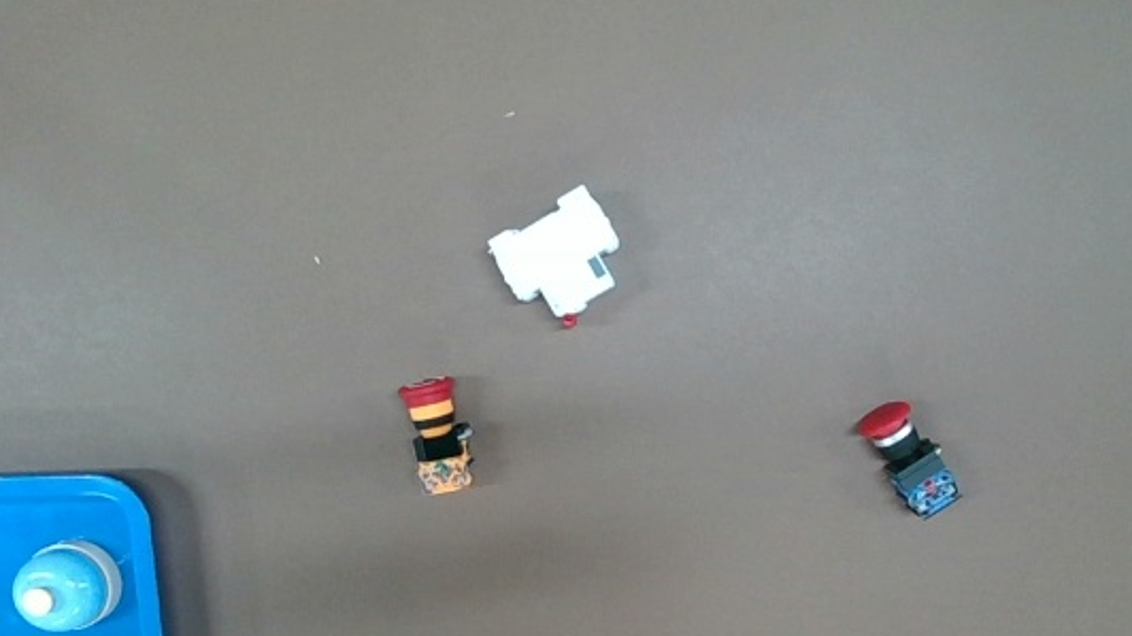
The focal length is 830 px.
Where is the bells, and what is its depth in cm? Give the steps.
Pixel: (69, 590)
Opposite edges: (68, 543), (68, 630)
Size in pixels = 630 - 543 = 87 px
Actual size ≈ 6.0 cm
Depth = focal length × actual size / size in pixels = 830 × 6.0 / 87 = 57.2 cm
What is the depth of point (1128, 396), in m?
0.583
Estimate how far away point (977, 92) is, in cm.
55.5
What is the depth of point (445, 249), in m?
0.569
